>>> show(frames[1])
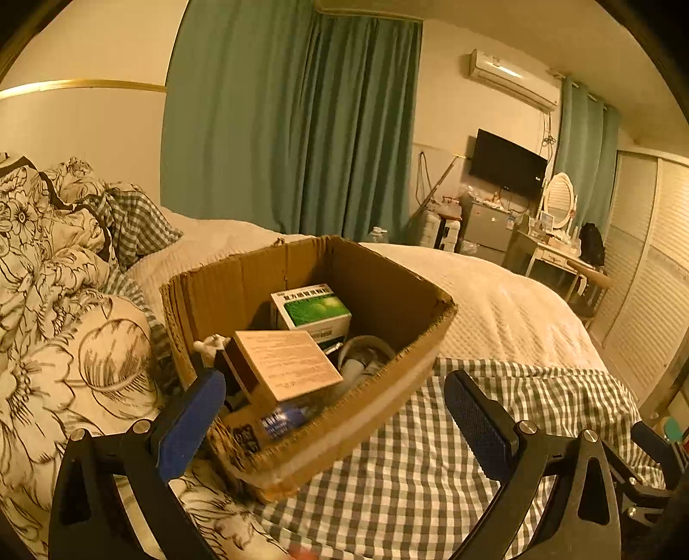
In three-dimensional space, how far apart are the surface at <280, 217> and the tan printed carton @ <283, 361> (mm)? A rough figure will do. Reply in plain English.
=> They're about 2000 millimeters apart.
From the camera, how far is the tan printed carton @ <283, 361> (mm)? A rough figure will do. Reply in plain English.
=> 214 millimeters, roughly.
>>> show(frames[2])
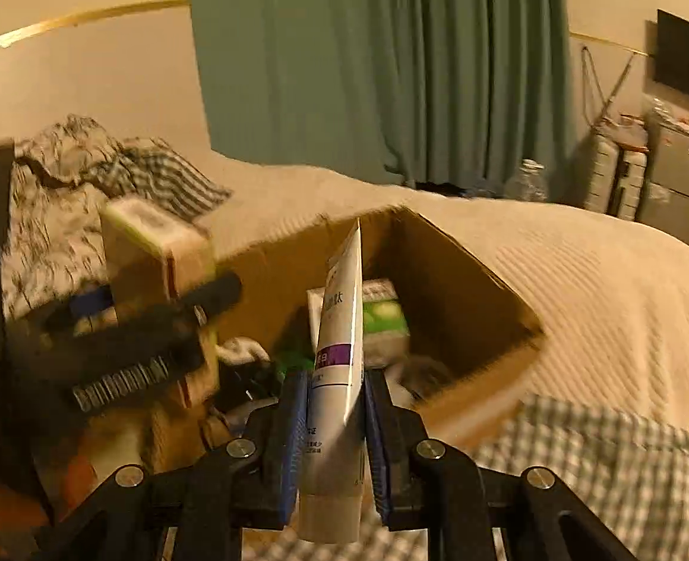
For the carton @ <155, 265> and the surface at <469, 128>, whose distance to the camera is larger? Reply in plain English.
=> It's the surface at <469, 128>.
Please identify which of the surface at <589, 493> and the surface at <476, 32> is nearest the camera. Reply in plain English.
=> Should be the surface at <589, 493>.
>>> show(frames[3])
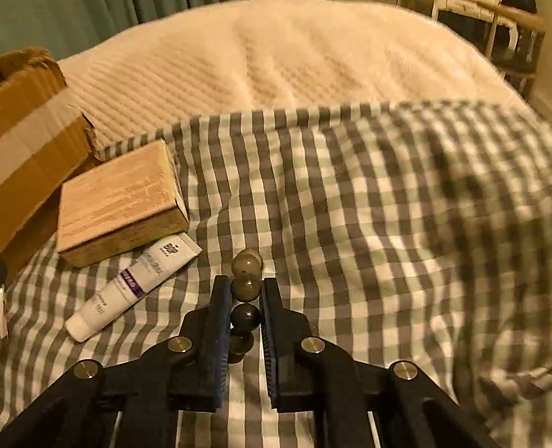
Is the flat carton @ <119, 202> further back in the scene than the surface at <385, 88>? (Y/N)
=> N
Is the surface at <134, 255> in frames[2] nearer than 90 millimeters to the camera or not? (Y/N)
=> N
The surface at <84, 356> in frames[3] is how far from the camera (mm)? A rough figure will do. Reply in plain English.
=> The depth is 169 millimeters.
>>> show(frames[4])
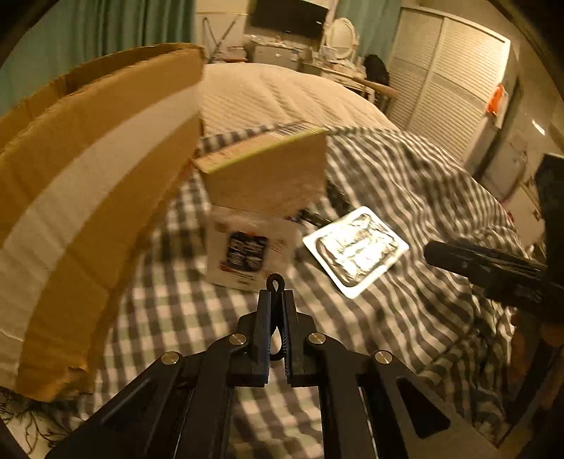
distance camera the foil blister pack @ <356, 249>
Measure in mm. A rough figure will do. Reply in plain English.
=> Approximately 191 millimeters.
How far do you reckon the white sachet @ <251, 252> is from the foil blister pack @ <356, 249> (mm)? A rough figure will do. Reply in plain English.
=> Around 100 millimeters.
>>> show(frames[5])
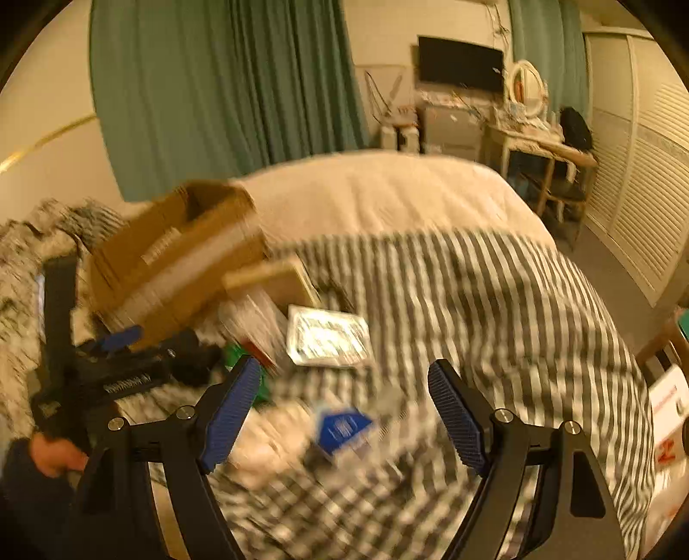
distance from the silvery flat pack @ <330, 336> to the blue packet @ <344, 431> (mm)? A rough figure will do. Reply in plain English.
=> My estimate is 120 millimeters.
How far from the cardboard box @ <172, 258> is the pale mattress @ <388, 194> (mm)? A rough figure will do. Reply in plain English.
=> roughly 396 millimeters
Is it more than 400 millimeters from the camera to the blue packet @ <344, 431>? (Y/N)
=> N
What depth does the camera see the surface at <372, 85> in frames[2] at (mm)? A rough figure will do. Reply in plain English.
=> 1648 millimeters, roughly.
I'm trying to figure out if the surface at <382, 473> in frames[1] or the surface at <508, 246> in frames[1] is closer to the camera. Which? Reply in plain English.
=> I'd say the surface at <382, 473> in frames[1].
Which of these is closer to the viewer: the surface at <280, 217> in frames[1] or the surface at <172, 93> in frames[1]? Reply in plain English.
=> It looks like the surface at <172, 93> in frames[1] is nearer.
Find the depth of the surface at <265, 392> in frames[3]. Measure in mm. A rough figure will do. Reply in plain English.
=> I'd estimate 156 millimeters.
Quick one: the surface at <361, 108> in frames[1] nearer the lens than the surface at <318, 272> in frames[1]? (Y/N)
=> N
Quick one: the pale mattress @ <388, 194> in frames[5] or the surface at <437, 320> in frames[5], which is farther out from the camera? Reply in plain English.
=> I think the pale mattress @ <388, 194> in frames[5].
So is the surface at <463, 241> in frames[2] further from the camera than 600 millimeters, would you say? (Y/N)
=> N
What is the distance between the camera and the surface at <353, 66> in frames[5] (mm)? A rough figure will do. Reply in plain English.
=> Depth: 1564 millimeters.
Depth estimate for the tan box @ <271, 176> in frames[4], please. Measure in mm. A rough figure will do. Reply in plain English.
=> Somewhere near 154 millimeters.
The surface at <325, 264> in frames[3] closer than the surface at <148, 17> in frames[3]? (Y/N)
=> Y
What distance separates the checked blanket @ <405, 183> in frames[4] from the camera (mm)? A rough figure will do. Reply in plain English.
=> 264 millimeters or so.
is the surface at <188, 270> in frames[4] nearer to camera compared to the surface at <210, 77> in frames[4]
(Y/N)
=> Y
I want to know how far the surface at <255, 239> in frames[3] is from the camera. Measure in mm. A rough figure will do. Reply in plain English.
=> Approximately 212 millimeters.
